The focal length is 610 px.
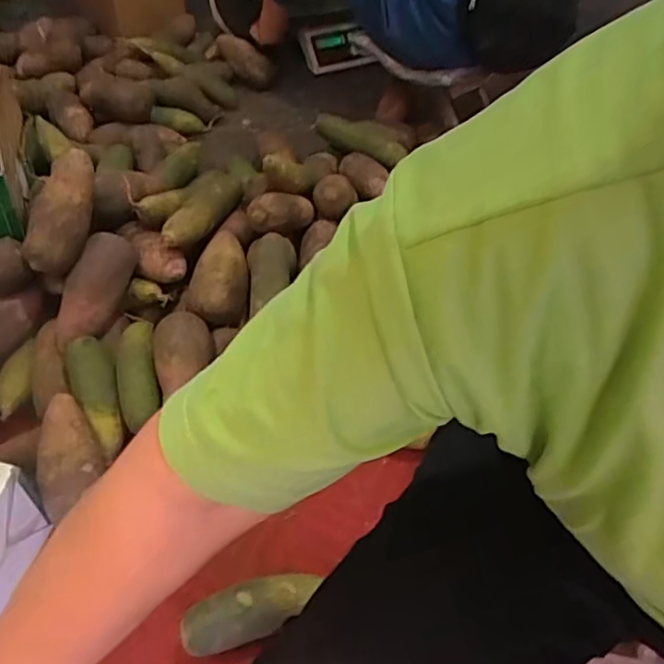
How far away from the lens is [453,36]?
1.07 m

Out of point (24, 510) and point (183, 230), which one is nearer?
point (24, 510)

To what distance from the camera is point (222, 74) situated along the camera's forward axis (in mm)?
1390

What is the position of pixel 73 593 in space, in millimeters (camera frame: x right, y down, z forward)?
(-122, 123, 290)

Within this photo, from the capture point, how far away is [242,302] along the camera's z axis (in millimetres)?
914

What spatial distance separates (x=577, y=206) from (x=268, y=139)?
3.520ft

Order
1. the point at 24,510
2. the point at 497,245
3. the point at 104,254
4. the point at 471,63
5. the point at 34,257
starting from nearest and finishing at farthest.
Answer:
1. the point at 497,245
2. the point at 24,510
3. the point at 34,257
4. the point at 104,254
5. the point at 471,63

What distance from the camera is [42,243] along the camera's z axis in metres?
0.81

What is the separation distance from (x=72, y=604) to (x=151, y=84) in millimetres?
1266

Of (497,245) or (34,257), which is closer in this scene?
(497,245)

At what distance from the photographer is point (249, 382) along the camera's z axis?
0.27 meters

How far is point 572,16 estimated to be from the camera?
118.1 centimetres

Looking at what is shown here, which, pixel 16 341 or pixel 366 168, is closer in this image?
pixel 16 341

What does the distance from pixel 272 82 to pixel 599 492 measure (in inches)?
54.96

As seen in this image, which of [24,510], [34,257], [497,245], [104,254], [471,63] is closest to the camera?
[497,245]

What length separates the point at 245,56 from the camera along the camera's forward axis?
1418mm

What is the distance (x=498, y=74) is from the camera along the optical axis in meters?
1.17

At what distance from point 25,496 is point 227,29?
51.30 inches

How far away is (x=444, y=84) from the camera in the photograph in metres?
1.19

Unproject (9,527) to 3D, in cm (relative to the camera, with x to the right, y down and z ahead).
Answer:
(-36.3, 22.1, 68.9)

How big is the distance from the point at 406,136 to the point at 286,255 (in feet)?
1.61

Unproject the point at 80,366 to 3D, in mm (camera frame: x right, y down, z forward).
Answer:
(-330, 45, 802)

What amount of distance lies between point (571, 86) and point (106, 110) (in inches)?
54.19
